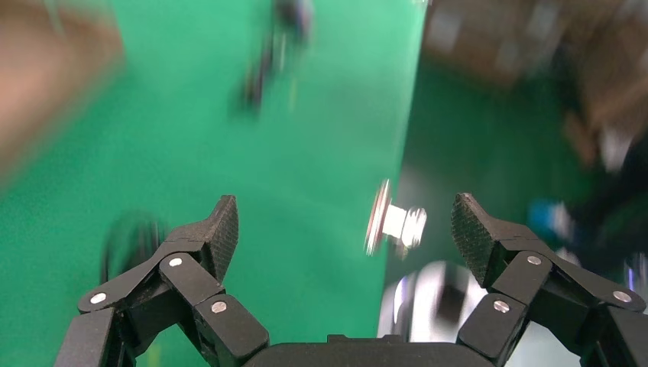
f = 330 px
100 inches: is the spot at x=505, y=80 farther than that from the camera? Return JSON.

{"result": false}

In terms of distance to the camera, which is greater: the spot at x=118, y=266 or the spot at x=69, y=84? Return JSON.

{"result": "spot at x=69, y=84"}

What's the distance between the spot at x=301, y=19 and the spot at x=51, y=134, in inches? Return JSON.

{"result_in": 12.5}

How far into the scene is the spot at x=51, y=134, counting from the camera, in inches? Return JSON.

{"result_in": 12.9}

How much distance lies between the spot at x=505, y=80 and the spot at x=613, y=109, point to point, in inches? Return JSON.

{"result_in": 20.5}

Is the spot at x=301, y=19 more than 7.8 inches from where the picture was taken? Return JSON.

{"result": true}

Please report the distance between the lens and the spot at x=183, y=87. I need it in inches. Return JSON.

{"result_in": 14.6}

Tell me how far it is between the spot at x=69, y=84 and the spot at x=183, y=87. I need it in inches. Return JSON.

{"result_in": 4.5}

